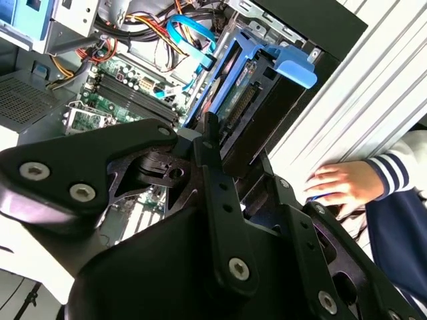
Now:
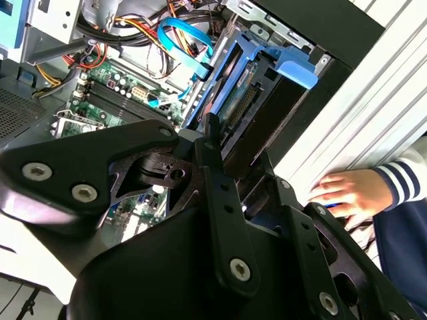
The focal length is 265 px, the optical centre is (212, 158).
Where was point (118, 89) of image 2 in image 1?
[126, 82]
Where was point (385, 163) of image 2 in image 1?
[377, 154]
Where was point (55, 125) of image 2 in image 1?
[66, 115]
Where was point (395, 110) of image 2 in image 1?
[385, 104]
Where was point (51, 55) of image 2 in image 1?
[69, 48]
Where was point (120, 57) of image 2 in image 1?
[128, 51]
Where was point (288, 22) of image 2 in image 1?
[283, 19]
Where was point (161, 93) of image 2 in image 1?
[166, 86]
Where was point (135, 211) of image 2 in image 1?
[139, 199]
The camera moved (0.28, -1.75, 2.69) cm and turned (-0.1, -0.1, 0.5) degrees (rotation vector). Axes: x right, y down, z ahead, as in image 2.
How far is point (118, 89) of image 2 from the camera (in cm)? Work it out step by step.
Same point in image 1: (126, 82)
Lens distortion: small
Corrected for the turn = (126, 82) rotated by (0.1, 0.1, -0.5) degrees = (126, 82)
Shift in x = 126 - 118 = 8 px, too small to triangulate
Depth ≈ 37.5 cm
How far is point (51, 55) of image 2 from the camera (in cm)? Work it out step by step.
Same point in image 1: (69, 48)
Lens distortion: small
Corrected for the turn = (69, 48) rotated by (0.1, 0.1, -0.5) degrees = (69, 49)
Shift in x = 69 - 51 = 18 px
Pixels from centre = 69 - 212 = -143 px
Depth = (focal length * move right - pixels from centre * move ahead) / shift = (265 * 0.28 - (-143) * 2.69) / 18 = (74.2 - (-384.67)) / 18 = 458.87 / 18 = 25.5 cm
